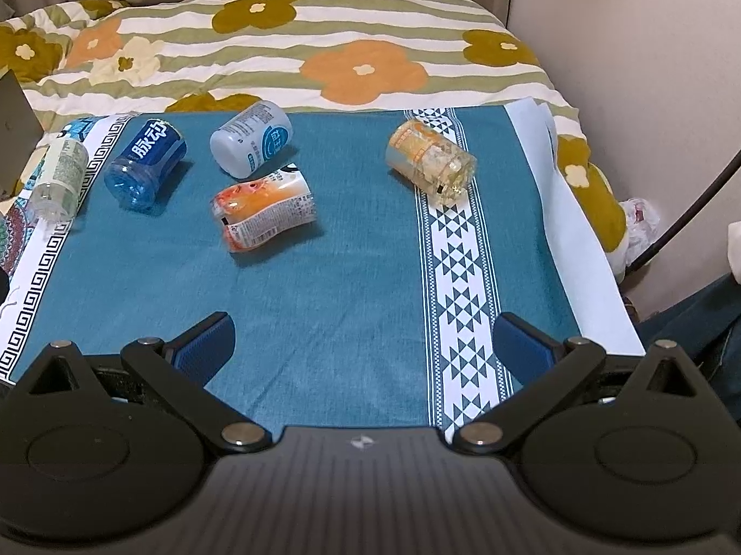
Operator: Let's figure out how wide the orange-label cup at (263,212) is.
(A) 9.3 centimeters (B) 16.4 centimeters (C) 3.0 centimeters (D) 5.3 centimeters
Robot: D
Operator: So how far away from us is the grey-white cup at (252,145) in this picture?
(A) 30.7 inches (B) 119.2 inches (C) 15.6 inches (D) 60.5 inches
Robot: C
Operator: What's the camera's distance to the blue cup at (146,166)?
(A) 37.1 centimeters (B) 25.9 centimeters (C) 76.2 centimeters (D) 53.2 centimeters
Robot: A
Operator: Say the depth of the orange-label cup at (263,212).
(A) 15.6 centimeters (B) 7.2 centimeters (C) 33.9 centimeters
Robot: C
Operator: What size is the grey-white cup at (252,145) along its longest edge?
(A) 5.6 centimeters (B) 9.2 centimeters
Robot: B
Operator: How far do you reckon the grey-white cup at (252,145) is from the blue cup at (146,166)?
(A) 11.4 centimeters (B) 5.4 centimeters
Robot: A
